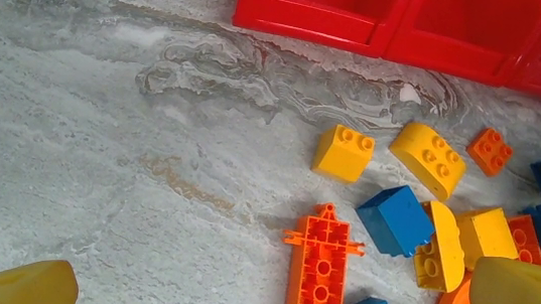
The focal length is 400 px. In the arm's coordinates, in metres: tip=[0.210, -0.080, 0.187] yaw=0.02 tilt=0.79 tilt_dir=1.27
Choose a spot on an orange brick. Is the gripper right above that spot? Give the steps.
Orange brick: at (488, 150)
Spot straight below the gripper: (189, 264)
Error right in the image ≈ 0.251 m
Error up in the image ≈ 0.092 m
Image right, in the arm's axes = (cos(yaw), sin(yaw)) = (cos(0.02), sin(0.02)) = (1.000, 0.020)
Image up, in the arm's axes = (-sin(yaw), cos(yaw)) = (-0.020, 1.000)
Move = error right × image right + error up × image up = 0.251 × (1.000, 0.020) + 0.092 × (-0.020, 1.000) = (0.249, 0.097) m
Goal = tip + move = (0.210, -0.080) + (0.249, 0.097) = (0.459, 0.017) m
Distance to move = √(0.249² + 0.097²) = 0.267 m
Lined up (within 0.02 m)? 0.267 ≥ 0.02, so no
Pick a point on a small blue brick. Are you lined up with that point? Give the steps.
Small blue brick: at (396, 220)
Spot straight below the gripper: (189, 264)
Error right in the image ≈ 0.137 m
Error up in the image ≈ 0.028 m
Image right, in the arm's axes = (cos(yaw), sin(yaw)) = (cos(0.02), sin(0.02)) = (1.000, 0.020)
Image up, in the arm's axes = (-sin(yaw), cos(yaw)) = (-0.020, 1.000)
Move = error right × image right + error up × image up = 0.137 × (1.000, 0.020) + 0.028 × (-0.020, 1.000) = (0.136, 0.031) m
Goal = tip + move = (0.210, -0.080) + (0.136, 0.031) = (0.346, -0.049) m
Distance to move = √(0.136² + 0.031²) = 0.139 m
Lined up (within 0.02 m)? 0.139 ≥ 0.02, so no
